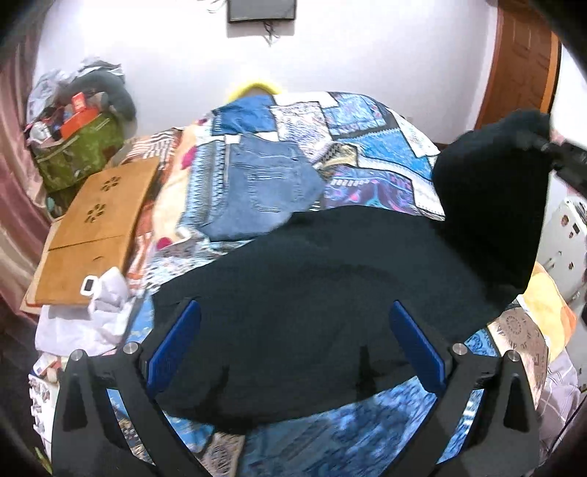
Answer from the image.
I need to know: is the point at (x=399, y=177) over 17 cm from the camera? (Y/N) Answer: Y
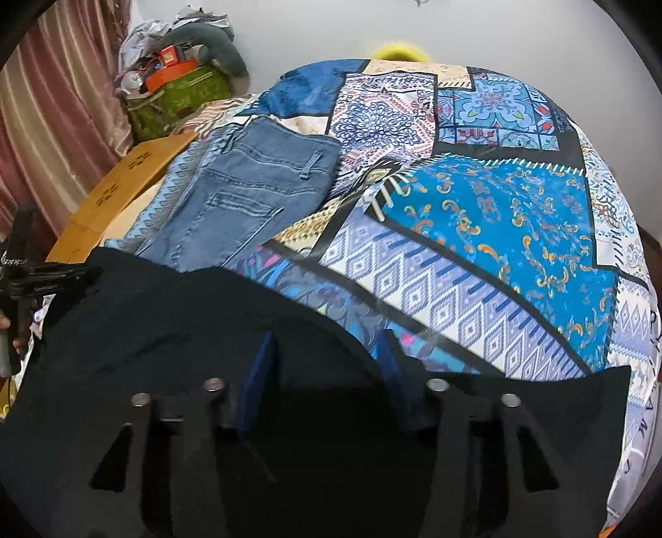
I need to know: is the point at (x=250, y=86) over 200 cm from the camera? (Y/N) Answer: N
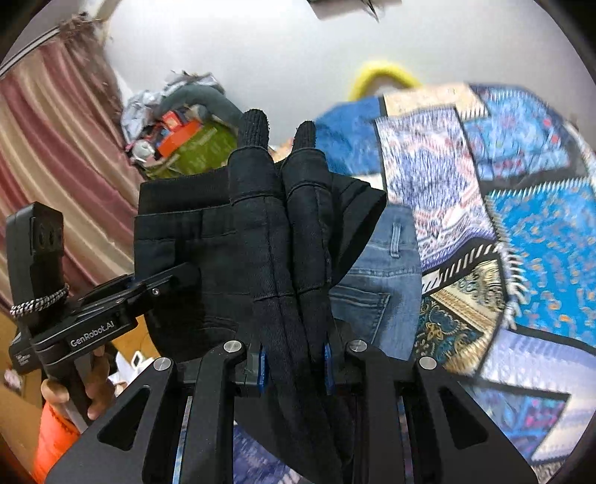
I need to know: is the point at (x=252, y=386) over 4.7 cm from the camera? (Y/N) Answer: Y
